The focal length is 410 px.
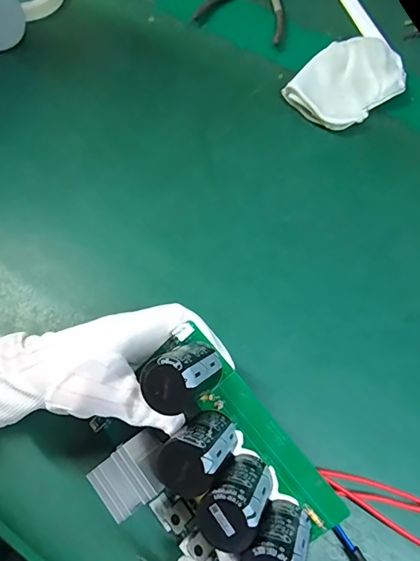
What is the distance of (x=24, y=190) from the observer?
1.358ft

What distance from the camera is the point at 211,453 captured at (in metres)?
0.23

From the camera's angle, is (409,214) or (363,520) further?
(409,214)

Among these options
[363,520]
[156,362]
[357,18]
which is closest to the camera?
[156,362]

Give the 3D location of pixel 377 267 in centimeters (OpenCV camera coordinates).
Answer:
(15.8, -1.2, 38.9)

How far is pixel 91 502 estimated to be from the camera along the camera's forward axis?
292 mm

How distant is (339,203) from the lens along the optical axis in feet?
1.35

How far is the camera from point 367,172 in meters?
0.43

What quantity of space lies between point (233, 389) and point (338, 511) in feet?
0.33

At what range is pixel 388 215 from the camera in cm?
40.7

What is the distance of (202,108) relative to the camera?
467 millimetres

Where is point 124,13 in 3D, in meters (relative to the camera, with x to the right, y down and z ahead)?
(-0.105, -0.328, 0.520)

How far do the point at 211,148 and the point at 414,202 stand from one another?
21.3cm

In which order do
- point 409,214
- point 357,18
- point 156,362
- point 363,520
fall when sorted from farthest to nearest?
point 357,18
point 409,214
point 363,520
point 156,362

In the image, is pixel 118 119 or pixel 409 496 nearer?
pixel 409 496

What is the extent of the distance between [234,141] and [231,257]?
139mm

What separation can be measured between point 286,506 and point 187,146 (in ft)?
1.15

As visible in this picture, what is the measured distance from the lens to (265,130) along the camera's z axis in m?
0.45

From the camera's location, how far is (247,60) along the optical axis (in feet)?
1.60

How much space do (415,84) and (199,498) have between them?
47.7 centimetres

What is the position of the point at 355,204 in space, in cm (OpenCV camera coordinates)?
(14.5, -7.5, 41.3)

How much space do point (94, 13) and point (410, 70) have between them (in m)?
0.38

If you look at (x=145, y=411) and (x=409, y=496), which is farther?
(x=409, y=496)
